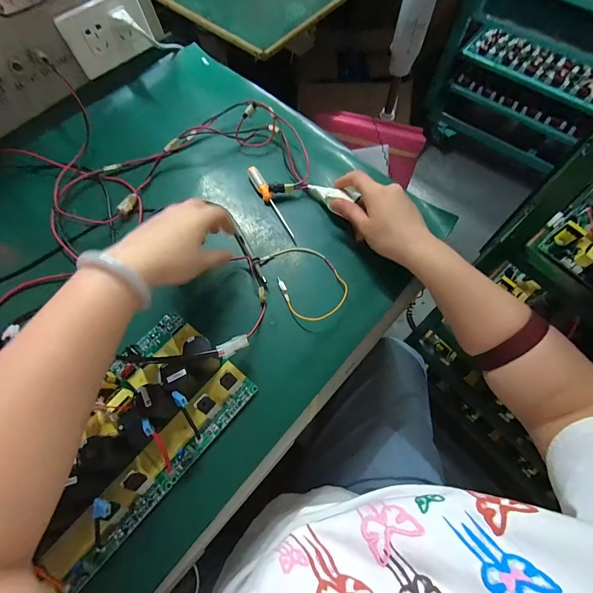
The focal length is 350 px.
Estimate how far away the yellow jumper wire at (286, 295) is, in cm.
42.4
